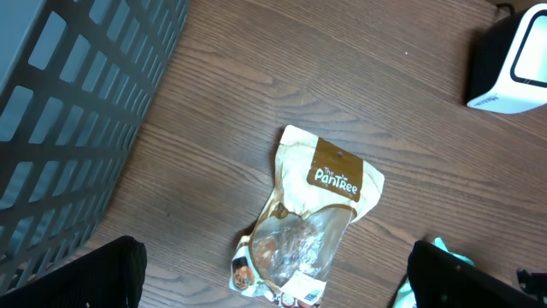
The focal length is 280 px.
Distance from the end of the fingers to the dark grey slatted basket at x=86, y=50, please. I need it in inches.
6.4 inches.

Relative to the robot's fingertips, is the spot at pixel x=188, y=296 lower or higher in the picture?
Lower.

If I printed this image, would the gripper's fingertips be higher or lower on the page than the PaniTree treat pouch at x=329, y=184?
Lower.

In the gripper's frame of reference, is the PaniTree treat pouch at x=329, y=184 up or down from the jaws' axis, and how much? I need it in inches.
Down: 4.1 inches.

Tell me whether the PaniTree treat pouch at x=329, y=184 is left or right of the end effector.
Right.

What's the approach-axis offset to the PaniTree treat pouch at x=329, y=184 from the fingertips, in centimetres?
21.1 centimetres.

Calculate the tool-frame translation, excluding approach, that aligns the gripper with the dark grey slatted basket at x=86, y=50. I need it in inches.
Left: 4.4 inches; up: 2.2 inches.

